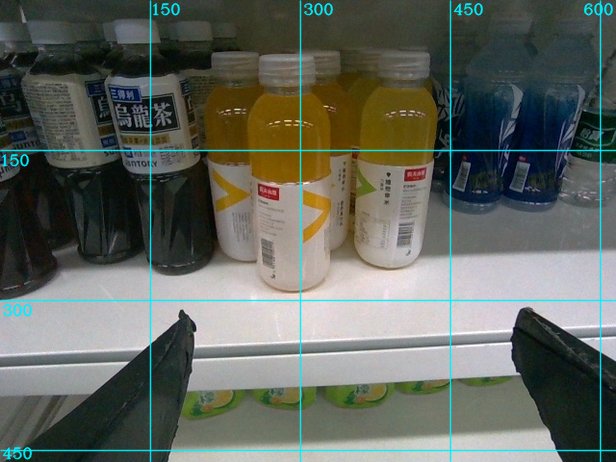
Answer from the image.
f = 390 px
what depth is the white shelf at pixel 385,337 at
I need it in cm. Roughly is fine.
About 29 centimeters.
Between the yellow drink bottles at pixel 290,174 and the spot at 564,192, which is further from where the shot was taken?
The spot at 564,192.
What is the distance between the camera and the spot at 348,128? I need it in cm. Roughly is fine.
About 34 centimeters.
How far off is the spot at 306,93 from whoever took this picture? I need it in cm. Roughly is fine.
About 27 centimeters.
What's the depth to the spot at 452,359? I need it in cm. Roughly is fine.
About 29 centimeters.
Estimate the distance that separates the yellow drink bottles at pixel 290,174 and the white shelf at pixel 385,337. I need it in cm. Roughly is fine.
About 14 centimeters.
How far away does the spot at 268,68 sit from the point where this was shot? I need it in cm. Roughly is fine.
About 26 centimeters.
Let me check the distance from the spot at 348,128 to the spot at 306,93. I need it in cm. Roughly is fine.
About 8 centimeters.
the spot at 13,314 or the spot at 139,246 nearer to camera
The spot at 13,314.
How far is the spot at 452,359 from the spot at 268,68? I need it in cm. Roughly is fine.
About 25 centimeters.
